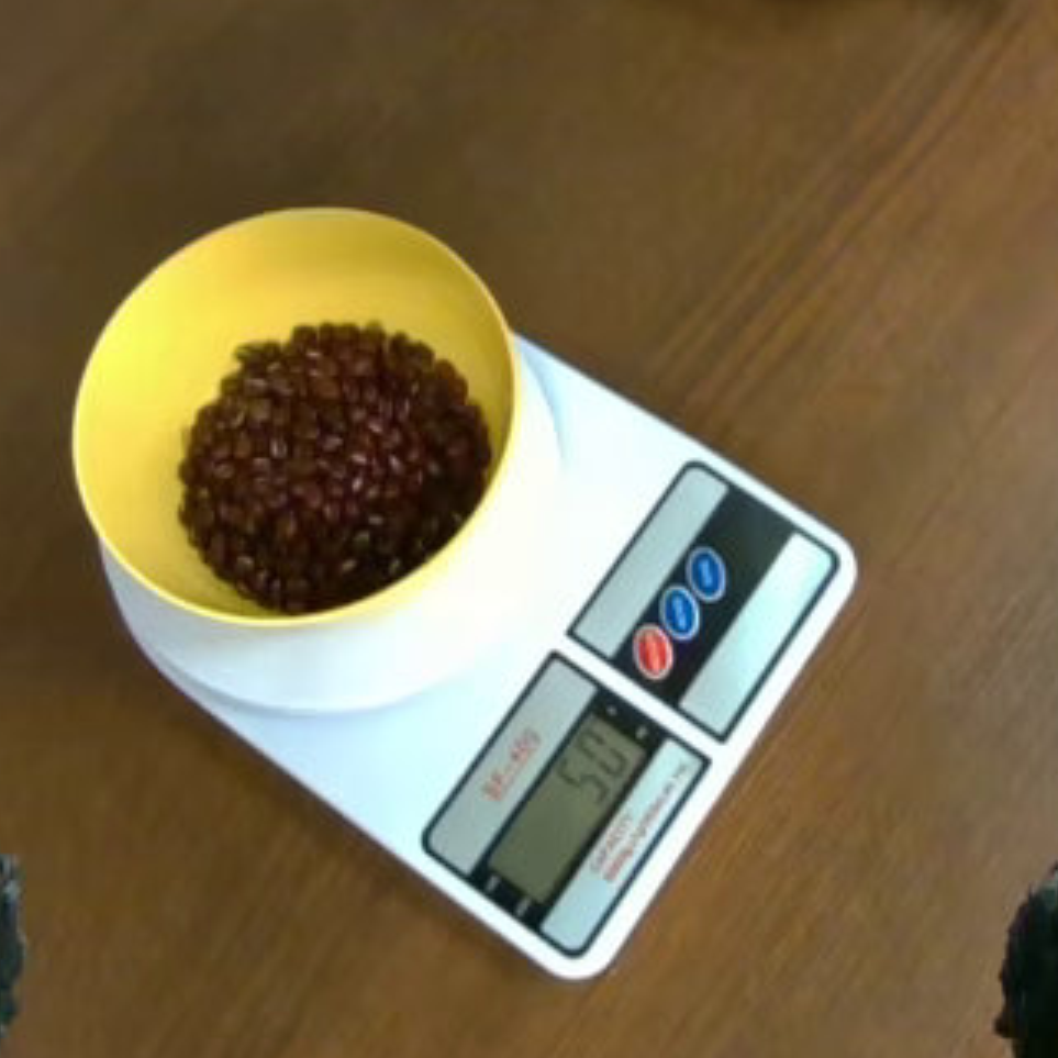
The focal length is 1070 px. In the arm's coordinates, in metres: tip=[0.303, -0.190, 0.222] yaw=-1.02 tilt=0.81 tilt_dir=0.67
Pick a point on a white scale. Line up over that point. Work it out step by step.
White scale: at (568, 687)
Spot straight below the gripper: (624, 937)
Error right in the image ≈ -0.015 m
Error up in the image ≈ 0.070 m
Image right, in the arm's axes = (cos(yaw), sin(yaw)) = (cos(-1.02), sin(-1.02)) = (0.523, -0.852)
Image up, in the arm's axes = (-sin(yaw), cos(yaw)) = (0.852, 0.523)
Move = error right × image right + error up × image up = -0.015 × (0.523, -0.852) + 0.070 × (0.852, 0.523) = (0.052, 0.049) m
Target = tip + move = (0.303, -0.190) + (0.052, 0.049) = (0.355, -0.141) m
Distance to move = √(0.052² + 0.049²) = 0.071 m
Lined up before moving (within 0.02 m)? 0.071 ≥ 0.02, so no
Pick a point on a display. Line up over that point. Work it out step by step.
Display: at (581, 786)
Spot straight below the gripper: (624, 937)
Error right in the image ≈ -0.011 m
Error up in the image ≈ 0.042 m
Image right, in the arm's axes = (cos(yaw), sin(yaw)) = (cos(-1.02), sin(-1.02)) = (0.523, -0.852)
Image up, in the arm's axes = (-sin(yaw), cos(yaw)) = (0.852, 0.523)
Move = error right × image right + error up × image up = -0.011 × (0.523, -0.852) + 0.042 × (0.852, 0.523) = (0.030, 0.031) m
Target = tip + move = (0.303, -0.190) + (0.030, 0.031) = (0.333, -0.159) m
Distance to move = √(0.030² + 0.031²) = 0.043 m
Lined up before moving (within 0.02 m)? 0.043 ≥ 0.02, so no
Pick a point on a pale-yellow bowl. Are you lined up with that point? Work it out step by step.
Pale-yellow bowl: at (304, 265)
Spot straight below the gripper: (624, 937)
Error right in the image ≈ -0.087 m
Error up in the image ≈ 0.186 m
Image right, in the arm's axes = (cos(yaw), sin(yaw)) = (cos(-1.02), sin(-1.02)) = (0.523, -0.852)
Image up, in the arm's axes = (-sin(yaw), cos(yaw)) = (0.852, 0.523)
Move = error right × image right + error up × image up = -0.087 × (0.523, -0.852) + 0.186 × (0.852, 0.523) = (0.113, 0.171) m
Target = tip + move = (0.303, -0.190) + (0.113, 0.171) = (0.416, -0.019) m
Distance to move = √(0.113² + 0.171²) = 0.205 m
Lined up (within 0.02 m)? 0.205 ≥ 0.02, so no
